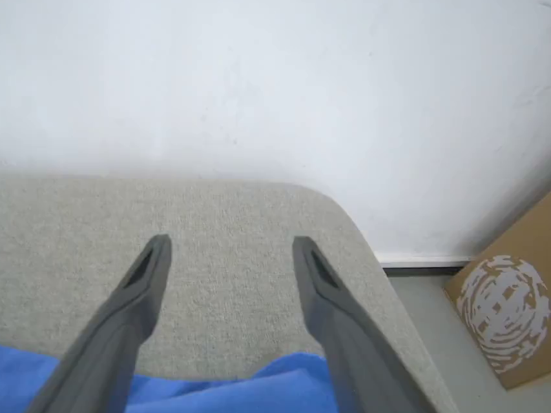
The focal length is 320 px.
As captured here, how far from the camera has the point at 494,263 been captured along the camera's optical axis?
69.7 centimetres

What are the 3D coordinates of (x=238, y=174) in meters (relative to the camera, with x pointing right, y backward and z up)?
(-0.058, -0.481, 0.048)

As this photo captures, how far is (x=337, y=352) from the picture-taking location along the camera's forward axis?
78mm

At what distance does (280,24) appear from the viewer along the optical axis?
1.132 ft

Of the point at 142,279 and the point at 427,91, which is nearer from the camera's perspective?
the point at 142,279

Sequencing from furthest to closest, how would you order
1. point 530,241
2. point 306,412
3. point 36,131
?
point 530,241, point 36,131, point 306,412

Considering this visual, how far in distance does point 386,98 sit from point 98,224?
38.7 centimetres

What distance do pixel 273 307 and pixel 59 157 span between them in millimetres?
350

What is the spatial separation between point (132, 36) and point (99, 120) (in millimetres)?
116

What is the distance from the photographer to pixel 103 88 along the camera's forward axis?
348 millimetres

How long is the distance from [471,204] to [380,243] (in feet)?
0.59

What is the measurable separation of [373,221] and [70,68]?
547 mm

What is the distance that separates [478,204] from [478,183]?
2.53 inches

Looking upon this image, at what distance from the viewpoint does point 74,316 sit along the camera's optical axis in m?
0.22

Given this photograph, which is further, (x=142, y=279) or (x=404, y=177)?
(x=404, y=177)

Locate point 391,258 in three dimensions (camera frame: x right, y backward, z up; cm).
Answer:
(25.1, -74.5, -11.5)

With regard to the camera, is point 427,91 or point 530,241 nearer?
point 427,91

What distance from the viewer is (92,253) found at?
0.849 ft

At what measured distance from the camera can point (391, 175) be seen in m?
0.56

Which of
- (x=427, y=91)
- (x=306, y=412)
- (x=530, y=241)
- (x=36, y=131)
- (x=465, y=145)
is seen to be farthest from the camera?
(x=530, y=241)

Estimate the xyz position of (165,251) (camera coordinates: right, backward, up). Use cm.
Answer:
(-3.5, -9.7, -1.4)

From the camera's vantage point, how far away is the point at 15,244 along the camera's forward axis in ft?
0.80

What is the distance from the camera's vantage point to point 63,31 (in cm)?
29.8
